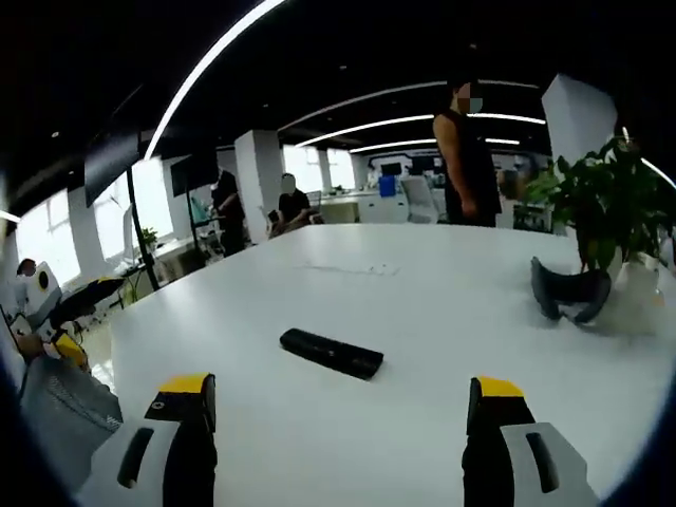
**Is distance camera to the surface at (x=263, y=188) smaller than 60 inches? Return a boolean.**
False

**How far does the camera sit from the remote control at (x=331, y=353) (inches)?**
About 10.4 inches.

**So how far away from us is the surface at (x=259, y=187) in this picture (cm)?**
About 315.8 centimeters.

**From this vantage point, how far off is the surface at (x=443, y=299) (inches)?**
About 14.4 inches.

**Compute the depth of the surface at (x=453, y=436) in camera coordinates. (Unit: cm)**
About 14.0 centimeters.

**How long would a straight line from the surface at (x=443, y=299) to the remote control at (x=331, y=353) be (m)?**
About 0.226 meters.

